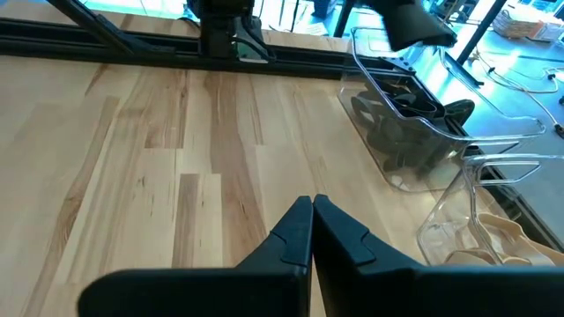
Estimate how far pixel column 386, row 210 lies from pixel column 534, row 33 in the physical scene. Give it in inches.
191.9 inches
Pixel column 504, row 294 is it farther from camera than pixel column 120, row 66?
no
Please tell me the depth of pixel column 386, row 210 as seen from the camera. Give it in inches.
13.3 inches
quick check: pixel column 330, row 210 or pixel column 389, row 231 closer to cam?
pixel column 330, row 210
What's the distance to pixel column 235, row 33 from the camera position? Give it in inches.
17.7 inches
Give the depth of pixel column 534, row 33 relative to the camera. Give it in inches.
145.6 inches
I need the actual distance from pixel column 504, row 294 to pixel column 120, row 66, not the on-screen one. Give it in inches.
20.1 inches
